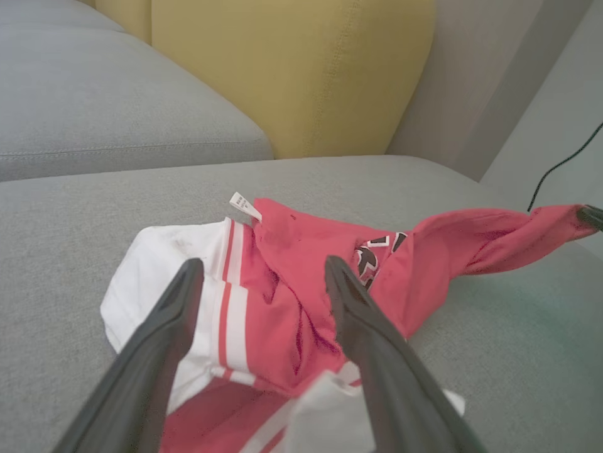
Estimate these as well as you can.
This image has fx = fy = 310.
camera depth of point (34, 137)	0.409 m
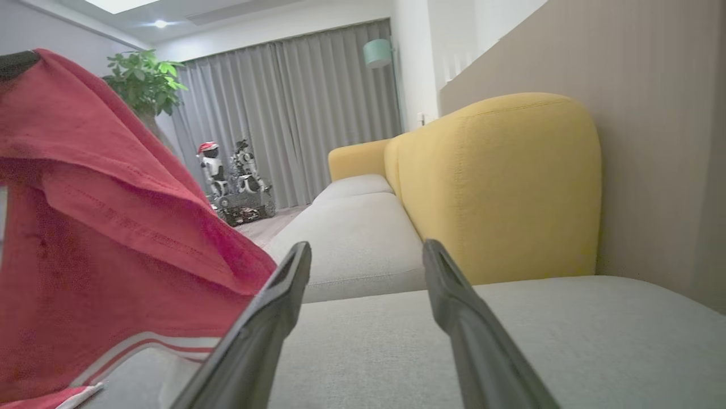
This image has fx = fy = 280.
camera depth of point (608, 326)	0.319 m
